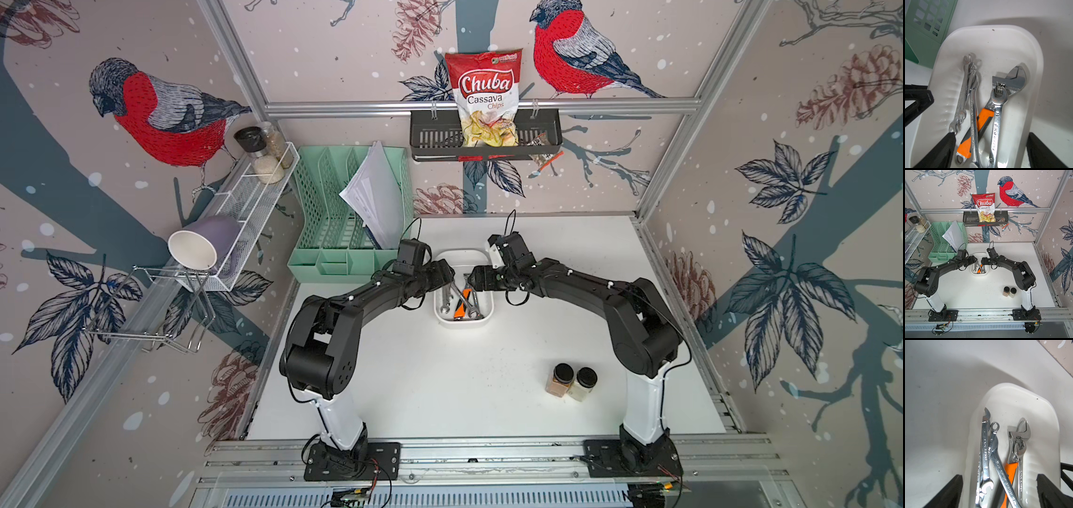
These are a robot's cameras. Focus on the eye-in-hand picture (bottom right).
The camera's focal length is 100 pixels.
Distance from the fingertips to the chrome combination wrenches at 985,452: 7 centimeters.
